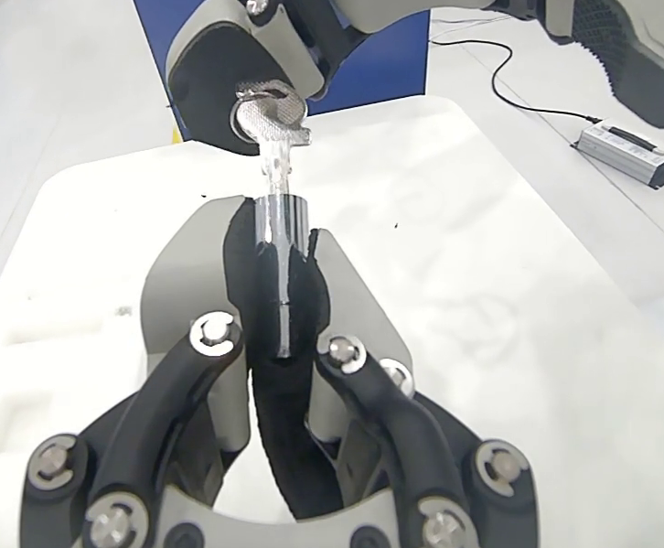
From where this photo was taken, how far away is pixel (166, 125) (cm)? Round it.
Pixel (166, 125) sits about 182 centimetres away.

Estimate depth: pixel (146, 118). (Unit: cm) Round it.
188 centimetres or so.

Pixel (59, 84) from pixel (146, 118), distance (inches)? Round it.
Around 34 inches.

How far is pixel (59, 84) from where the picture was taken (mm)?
Depth: 2226 millimetres.

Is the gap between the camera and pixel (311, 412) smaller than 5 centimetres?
nope

